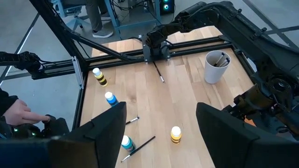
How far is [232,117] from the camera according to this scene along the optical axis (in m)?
0.08

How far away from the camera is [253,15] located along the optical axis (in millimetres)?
2146

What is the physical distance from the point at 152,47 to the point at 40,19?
3.17 m

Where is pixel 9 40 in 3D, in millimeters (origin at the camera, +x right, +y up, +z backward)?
(-2355, 708, -2542)

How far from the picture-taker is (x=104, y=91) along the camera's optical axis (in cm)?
68.0

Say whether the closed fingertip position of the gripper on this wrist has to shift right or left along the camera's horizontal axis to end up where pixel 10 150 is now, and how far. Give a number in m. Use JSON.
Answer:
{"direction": "left", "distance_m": 0.042}

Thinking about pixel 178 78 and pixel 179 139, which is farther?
pixel 178 78

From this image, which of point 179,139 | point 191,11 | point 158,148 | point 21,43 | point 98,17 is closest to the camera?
point 191,11

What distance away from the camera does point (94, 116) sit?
2.017 feet

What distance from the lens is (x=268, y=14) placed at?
2128 millimetres

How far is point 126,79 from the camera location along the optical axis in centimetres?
70.1

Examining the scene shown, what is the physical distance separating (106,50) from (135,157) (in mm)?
454

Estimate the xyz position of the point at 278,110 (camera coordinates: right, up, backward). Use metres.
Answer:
(0.268, -0.058, -0.310)

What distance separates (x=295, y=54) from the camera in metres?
0.27

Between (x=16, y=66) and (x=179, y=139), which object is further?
(x=16, y=66)

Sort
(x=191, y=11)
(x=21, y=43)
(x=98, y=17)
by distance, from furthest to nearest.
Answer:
1. (x=21, y=43)
2. (x=98, y=17)
3. (x=191, y=11)

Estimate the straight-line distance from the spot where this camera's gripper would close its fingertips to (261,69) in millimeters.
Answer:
285

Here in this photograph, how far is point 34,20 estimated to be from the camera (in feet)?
9.37

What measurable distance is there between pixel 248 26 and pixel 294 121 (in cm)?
20.4

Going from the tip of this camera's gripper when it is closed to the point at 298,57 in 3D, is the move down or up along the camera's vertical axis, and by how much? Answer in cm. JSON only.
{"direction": "up", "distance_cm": 6.4}

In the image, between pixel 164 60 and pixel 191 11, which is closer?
pixel 191 11

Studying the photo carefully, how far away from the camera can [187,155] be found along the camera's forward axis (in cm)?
49.1

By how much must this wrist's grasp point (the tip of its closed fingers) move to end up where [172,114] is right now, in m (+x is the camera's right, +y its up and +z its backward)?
(0.080, -0.102, -0.468)

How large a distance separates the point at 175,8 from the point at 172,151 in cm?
247.0

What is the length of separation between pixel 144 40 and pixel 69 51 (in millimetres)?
358

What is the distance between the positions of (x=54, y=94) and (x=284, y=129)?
1996 millimetres

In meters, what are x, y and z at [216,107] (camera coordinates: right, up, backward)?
(0.256, -0.092, -0.571)
